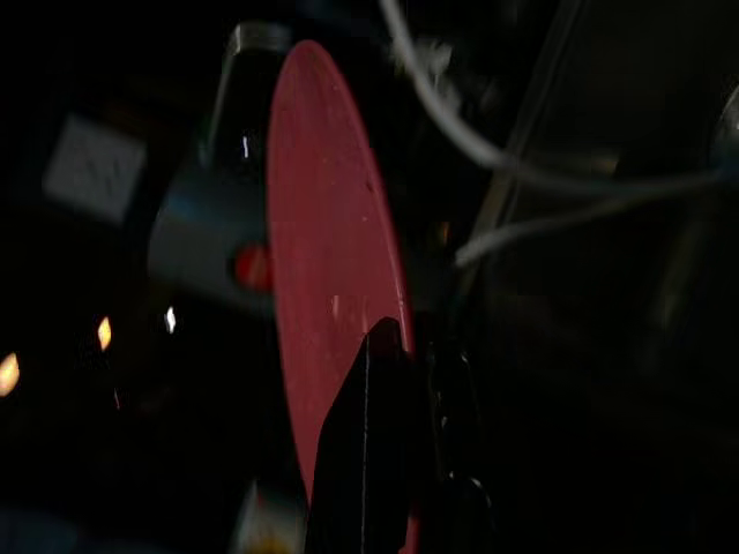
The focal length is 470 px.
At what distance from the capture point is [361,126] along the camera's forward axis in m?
0.104

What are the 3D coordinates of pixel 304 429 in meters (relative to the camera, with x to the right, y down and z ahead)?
(-0.034, 0.076, 0.230)

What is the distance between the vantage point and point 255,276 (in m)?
0.342

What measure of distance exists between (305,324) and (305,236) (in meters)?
0.043

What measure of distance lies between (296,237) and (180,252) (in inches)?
6.61

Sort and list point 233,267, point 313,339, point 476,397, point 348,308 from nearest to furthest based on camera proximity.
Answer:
point 476,397, point 348,308, point 313,339, point 233,267

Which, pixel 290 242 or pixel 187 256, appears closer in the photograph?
pixel 290 242

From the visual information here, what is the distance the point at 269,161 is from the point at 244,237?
0.117 m

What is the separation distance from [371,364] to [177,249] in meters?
0.301

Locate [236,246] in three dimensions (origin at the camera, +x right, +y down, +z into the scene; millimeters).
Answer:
(-99, -21, 339)

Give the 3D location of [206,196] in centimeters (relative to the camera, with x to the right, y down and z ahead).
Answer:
(-12.0, -5.7, 33.7)

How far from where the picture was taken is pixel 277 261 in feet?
0.829

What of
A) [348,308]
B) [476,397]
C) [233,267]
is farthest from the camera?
[233,267]

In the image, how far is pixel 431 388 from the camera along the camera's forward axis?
78 millimetres

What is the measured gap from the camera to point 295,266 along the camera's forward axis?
224 mm

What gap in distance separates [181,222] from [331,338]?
21.0 cm

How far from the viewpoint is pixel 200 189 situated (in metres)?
0.338

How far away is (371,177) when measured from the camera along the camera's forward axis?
0.103 meters

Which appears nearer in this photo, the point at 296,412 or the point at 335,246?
the point at 335,246

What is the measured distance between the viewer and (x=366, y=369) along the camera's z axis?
0.082 m

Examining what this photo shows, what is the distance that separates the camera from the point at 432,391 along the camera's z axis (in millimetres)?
78

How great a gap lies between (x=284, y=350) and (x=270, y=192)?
0.085 m
